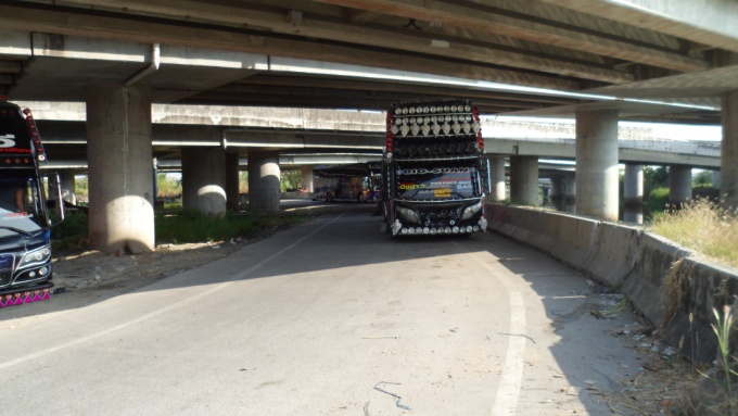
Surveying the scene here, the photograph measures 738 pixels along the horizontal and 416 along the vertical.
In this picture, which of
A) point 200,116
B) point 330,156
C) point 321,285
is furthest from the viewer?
point 330,156

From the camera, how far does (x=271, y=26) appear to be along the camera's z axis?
1228 cm

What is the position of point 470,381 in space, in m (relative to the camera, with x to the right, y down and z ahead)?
(0.92, 1.58, 5.72)

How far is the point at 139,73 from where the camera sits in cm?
1524

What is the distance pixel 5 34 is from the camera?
1252 centimetres

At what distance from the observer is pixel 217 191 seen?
35.9 metres

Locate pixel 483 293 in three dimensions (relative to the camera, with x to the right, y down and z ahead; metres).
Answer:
(1.83, 1.37, 10.04)

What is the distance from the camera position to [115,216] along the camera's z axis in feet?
54.0

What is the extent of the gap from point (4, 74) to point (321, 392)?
1414 cm

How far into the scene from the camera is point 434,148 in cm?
1791

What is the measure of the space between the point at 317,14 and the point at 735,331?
9.85m

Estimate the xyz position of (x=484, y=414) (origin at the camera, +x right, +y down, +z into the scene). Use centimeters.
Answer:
(91, 162, 492)

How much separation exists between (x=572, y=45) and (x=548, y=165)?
6641 cm

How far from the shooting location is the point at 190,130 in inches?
1271

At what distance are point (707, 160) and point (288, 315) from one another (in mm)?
58716

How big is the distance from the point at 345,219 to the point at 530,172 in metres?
21.7

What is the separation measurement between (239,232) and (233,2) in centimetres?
1286

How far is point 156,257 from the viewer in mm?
16359

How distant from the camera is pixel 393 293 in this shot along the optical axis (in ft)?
33.6

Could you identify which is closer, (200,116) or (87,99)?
(87,99)

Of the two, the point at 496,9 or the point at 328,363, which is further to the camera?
the point at 496,9

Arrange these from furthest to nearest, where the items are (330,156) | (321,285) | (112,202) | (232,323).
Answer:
(330,156)
(112,202)
(321,285)
(232,323)
